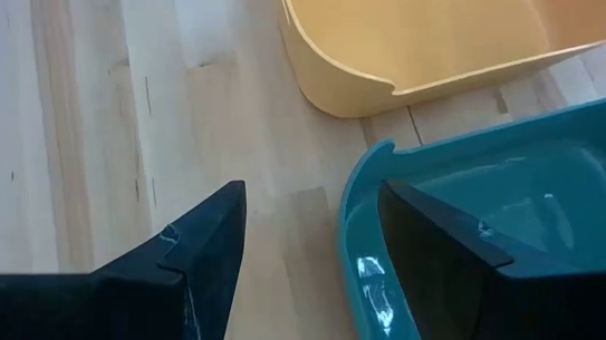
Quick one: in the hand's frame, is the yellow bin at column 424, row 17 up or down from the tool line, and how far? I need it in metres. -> Shift 0.04 m up.
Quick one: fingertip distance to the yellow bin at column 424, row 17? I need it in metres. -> About 0.28 m from the yellow bin.
